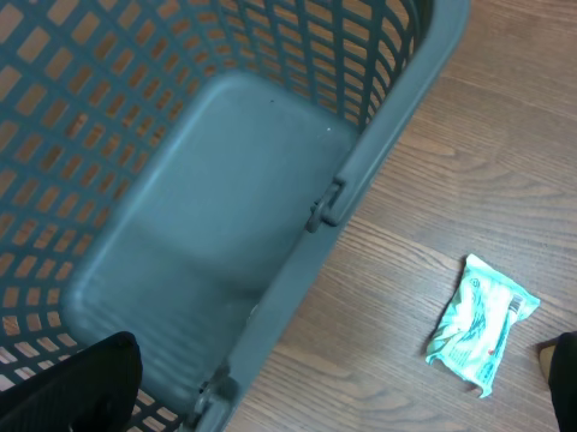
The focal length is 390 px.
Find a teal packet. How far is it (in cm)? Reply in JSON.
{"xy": [489, 304], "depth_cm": 40.4}
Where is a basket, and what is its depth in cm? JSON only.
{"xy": [177, 126], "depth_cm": 46.6}
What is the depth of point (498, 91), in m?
0.479
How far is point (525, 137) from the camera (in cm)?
46.5
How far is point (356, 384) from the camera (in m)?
0.426
